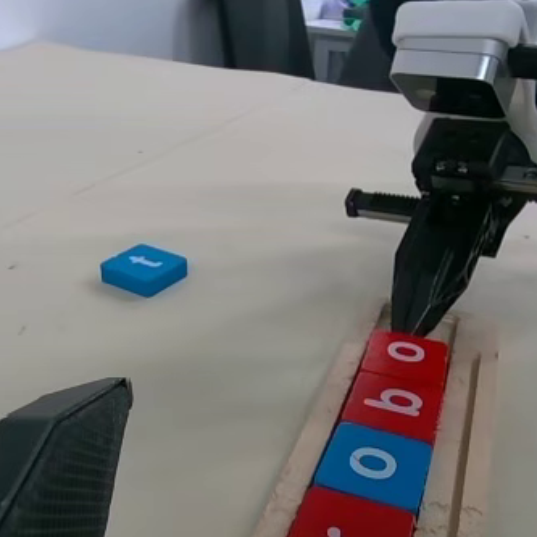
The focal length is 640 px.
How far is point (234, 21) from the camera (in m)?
1.092
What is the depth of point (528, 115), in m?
0.272
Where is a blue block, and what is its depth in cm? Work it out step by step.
Location: (142, 271)
Endpoints: (109, 259), (176, 280)
Size in the image = √((176 - 109)² + (280 - 259)²) = 70 px
Physical size ≈ 3.5 cm
Distance from the camera = focal length × physical size / size in the image = 640 × 3.5 / 70 = 32.0 cm
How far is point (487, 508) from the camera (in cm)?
20.7
